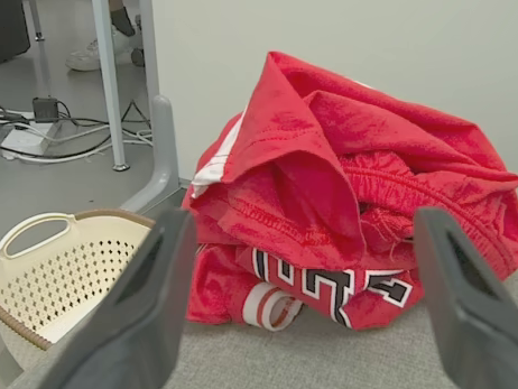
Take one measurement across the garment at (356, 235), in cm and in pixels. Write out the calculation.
Actual size ≈ 13.1 cm
Edge pixels: (355, 82), (358, 330)
Size in pixels = √((358 - 355)² + (330 - 82)²) = 248 px
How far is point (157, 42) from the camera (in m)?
0.99
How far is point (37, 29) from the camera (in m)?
2.45
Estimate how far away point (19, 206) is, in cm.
121.5
